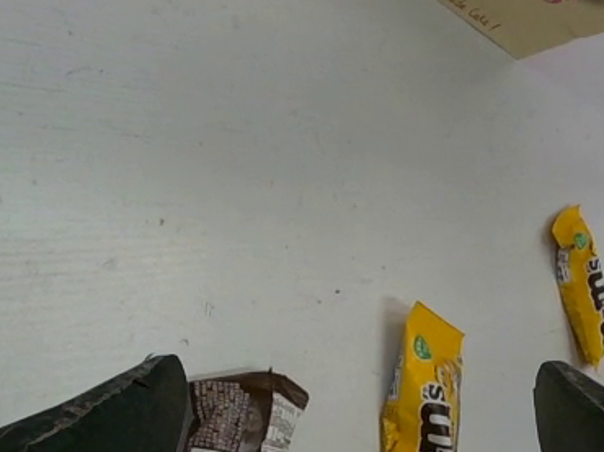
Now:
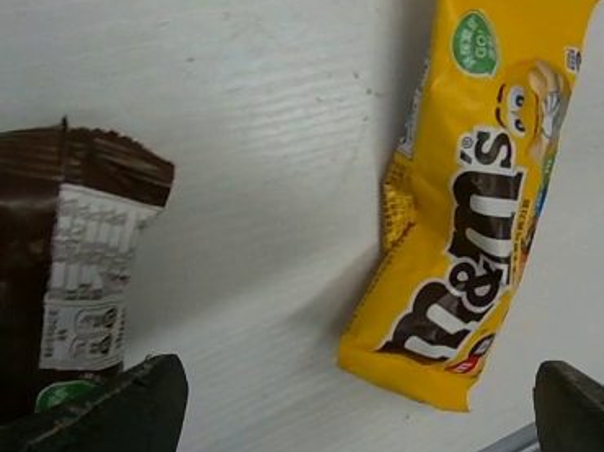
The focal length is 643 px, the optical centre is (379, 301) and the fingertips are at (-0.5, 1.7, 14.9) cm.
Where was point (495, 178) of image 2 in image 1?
[439, 406]
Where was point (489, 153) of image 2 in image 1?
[435, 394]
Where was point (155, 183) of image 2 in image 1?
[303, 398]
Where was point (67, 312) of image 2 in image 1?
out of view
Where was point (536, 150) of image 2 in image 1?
[453, 397]
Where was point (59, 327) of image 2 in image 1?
out of view
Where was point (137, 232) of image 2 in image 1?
[297, 418]
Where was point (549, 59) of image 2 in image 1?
[450, 358]
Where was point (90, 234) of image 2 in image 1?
[283, 414]
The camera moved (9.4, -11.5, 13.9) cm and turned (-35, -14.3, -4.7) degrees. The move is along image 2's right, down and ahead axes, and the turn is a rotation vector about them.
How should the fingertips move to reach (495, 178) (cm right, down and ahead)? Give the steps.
In image 1: (439, 406)
Lens distortion: small
Corrected for the turn = (439, 406) rotated by (35, 14.3, 4.7) degrees = (636, -3)
Parallax in y = -3 - 178 = -181 px
Pixels from centre = -3 - 301 = -304 px
Depth = (focal length × move down - pixels from centre × move ahead) / parallax = (643 × (-11.5) - (-304) × 13.9) / (-181) = (-7394.5 - (-4225.6)) / (-181) = -3168.9 / (-181) = 17.5 cm
Right of the camera = (x - centre x) × depth / focal length = (495 - 379) × 17.5 / 643 = 3.2 cm
Down from the camera = (y - centre y) × depth / focal length = (178 - 301) × 17.5 / 643 = -3.3 cm
Offset = (right, down, depth) - fingertips = (3.2, -3.3, 17.5) - (-0.5, 1.7, 14.9) = (3.7, -5.0, 2.6) cm
Between the fingers? no
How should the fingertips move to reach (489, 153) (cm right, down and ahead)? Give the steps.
In image 1: (435, 394)
Lens distortion: small
Corrected for the turn = (435, 394) rotated by (35, 14.3, 4.7) degrees = (634, -19)
Parallax in y = -19 - 153 = -172 px
Pixels from centre = -19 - 301 = -320 px
Depth = (focal length × move down - pixels from centre × move ahead) / parallax = (643 × (-11.5) - (-320) × 13.9) / (-172) = (-7394.5 - (-4448)) / (-172) = -2946.5 / (-172) = 17.1 cm
Right of the camera = (x - centre x) × depth / focal length = (489 - 379) × 17.1 / 643 = 2.9 cm
Down from the camera = (y - centre y) × depth / focal length = (153 - 301) × 17.1 / 643 = -3.9 cm
Offset = (right, down, depth) - fingertips = (2.9, -3.9, 17.1) - (-0.5, 1.7, 14.9) = (3.4, -5.6, 2.2) cm
Between the fingers? no
